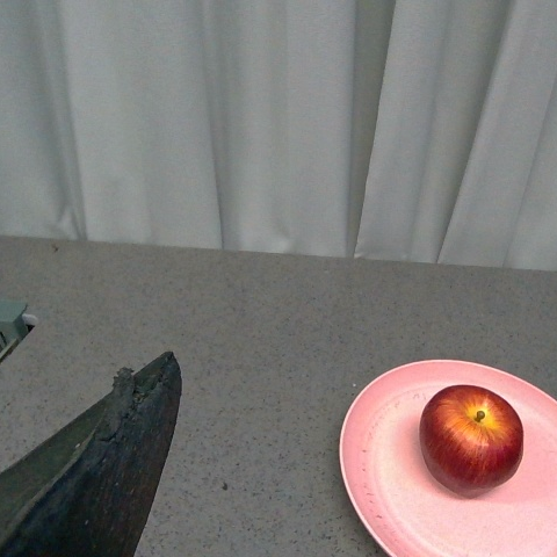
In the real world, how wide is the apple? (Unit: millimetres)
78 millimetres
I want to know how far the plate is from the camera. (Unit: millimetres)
393 millimetres
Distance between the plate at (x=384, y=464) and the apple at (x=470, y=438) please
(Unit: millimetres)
86 millimetres
